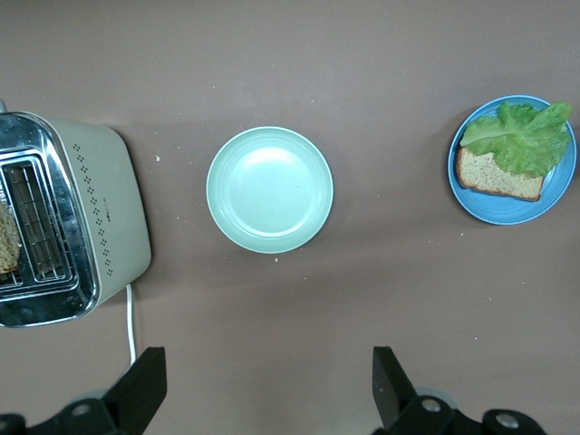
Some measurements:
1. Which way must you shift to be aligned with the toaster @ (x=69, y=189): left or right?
left
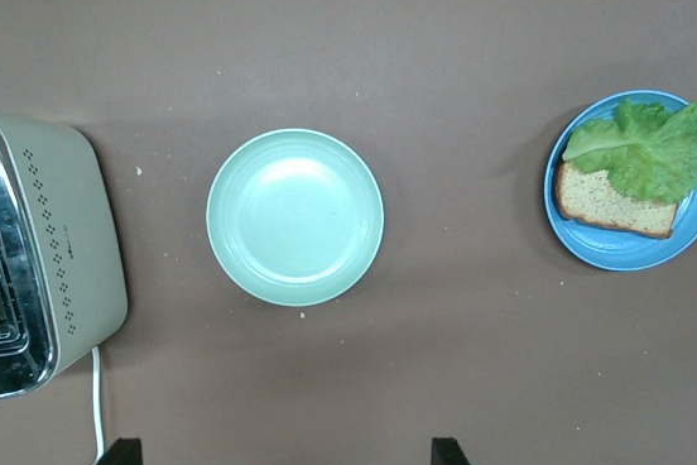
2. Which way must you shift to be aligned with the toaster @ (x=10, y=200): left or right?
left
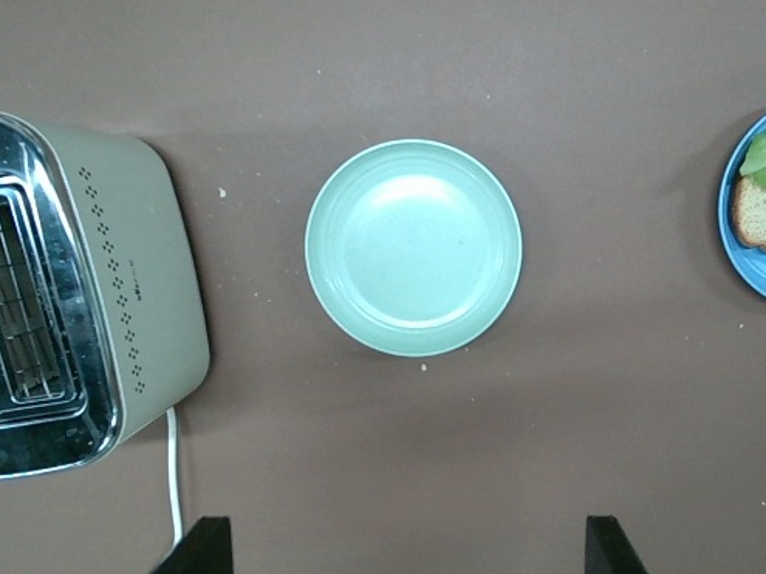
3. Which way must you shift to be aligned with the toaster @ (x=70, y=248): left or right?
left
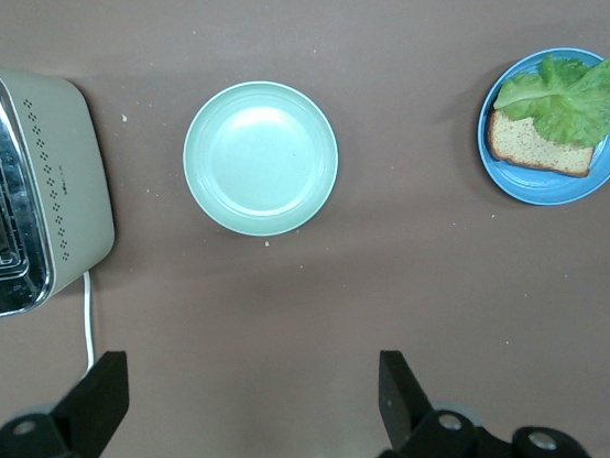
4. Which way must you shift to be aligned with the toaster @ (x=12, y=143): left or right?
left
